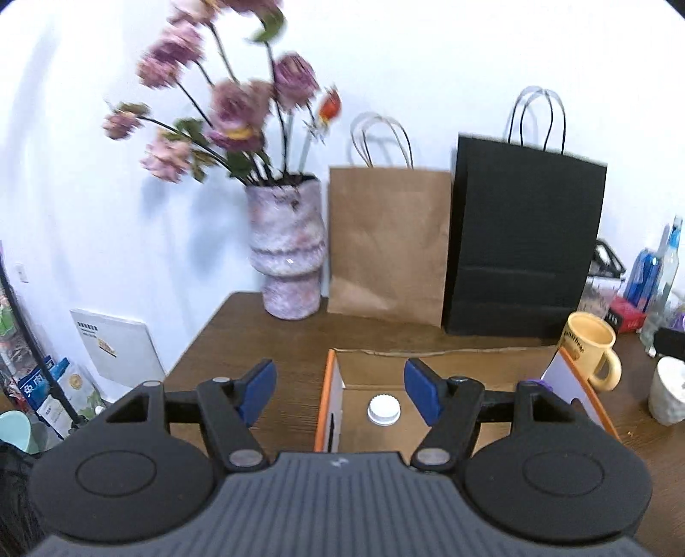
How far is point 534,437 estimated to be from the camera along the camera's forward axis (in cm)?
5.9

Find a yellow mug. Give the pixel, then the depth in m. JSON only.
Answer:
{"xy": [592, 345], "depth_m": 0.363}

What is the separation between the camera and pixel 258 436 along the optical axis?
1.146 ft

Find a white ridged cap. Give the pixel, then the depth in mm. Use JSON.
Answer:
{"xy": [384, 410], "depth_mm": 367}

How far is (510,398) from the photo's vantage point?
8.8 centimetres

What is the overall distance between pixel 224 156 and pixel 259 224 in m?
0.124

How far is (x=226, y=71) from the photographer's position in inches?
18.41

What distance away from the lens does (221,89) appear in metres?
0.306

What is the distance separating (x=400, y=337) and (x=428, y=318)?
0.211 ft

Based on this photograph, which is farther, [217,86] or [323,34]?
[323,34]

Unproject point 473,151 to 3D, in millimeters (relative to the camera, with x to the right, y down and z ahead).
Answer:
(190, -193, 401)

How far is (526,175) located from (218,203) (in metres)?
0.567

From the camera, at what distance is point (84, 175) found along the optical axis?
607 mm

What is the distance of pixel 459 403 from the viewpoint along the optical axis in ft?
0.282

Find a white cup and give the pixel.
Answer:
(668, 396)

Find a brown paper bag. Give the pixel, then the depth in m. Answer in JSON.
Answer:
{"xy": [387, 239], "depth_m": 0.523}

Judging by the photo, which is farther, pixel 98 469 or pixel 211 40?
pixel 211 40

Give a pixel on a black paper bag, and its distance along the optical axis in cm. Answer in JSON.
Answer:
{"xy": [524, 239], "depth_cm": 43.9}

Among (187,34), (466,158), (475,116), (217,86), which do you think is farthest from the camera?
(475,116)

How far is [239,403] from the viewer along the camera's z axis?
0.343 feet

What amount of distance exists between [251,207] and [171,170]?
0.479 ft

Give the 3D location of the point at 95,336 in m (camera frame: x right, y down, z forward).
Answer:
(-0.874, 0.180, 0.883)
